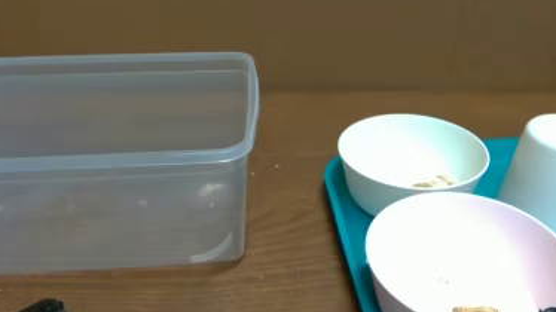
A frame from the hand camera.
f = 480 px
**Question:** Between point (x=83, y=186) and point (x=532, y=21), what's the distance in metres? Round it. Just the number.
**Answer:** 0.54

**Question:** Give the depth of point (x=311, y=89) relative to the camera. (in metres) Round it. Just the number.
**Answer:** 0.62

**Question:** From the camera, how far is point (x=83, y=186) in metres? Round it. Just the number.
**Answer:** 0.30

**Question:** Who is nearer to the camera, point (x=271, y=217) or point (x=51, y=222)?
**Answer:** point (x=51, y=222)

**Question:** Nearer to camera: point (x=11, y=155), or point (x=532, y=21)?
**Answer:** point (x=11, y=155)

